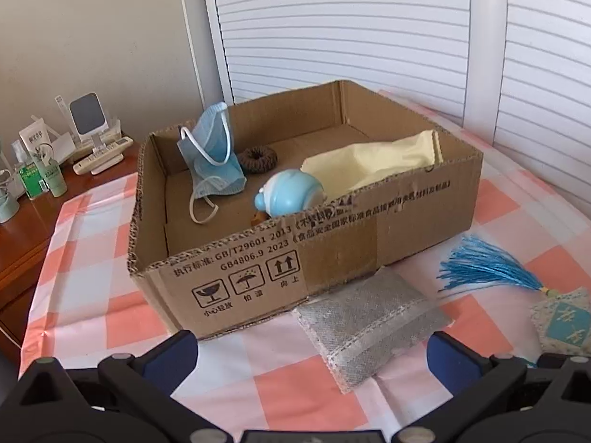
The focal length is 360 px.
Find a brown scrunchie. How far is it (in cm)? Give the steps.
Pixel: (257, 159)
Edge pixels: (238, 161), (277, 158)
Span in the image = √((277 − 238)² + (161 − 158)²) = 39 px
Physical span ≈ 4.2 cm
Distance from the camera = focal length × physical span / span in the image = 360 × 4.2 / 39 = 38.8 cm
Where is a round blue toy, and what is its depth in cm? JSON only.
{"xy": [291, 191], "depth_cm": 25.7}
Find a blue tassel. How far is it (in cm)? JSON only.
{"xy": [475, 260], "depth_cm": 25.8}
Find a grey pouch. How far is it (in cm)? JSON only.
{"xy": [367, 322], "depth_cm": 21.4}
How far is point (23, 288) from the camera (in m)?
0.433
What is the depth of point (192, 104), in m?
0.940
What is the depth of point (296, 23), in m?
0.616
